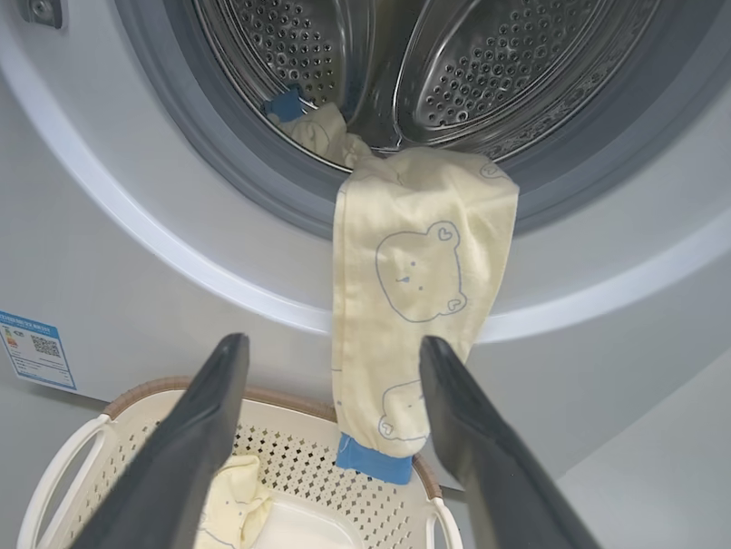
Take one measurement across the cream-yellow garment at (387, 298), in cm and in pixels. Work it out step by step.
Physical span ~ 11.1 cm
Edges: (334, 290), (487, 314)
Span in pixels = sqrt((487 - 334)**2 + (314 - 290)**2) = 155 px
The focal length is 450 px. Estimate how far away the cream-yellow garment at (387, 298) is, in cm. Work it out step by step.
Distance = focal length * physical span / span in pixels = 450 * 11.1 / 155 = 32.2 cm
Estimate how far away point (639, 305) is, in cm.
30.4
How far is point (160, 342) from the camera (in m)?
0.381
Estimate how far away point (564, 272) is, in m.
0.315
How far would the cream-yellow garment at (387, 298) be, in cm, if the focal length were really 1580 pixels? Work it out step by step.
Distance = focal length * physical span / span in pixels = 1580 * 11.1 / 155 = 113.1 cm
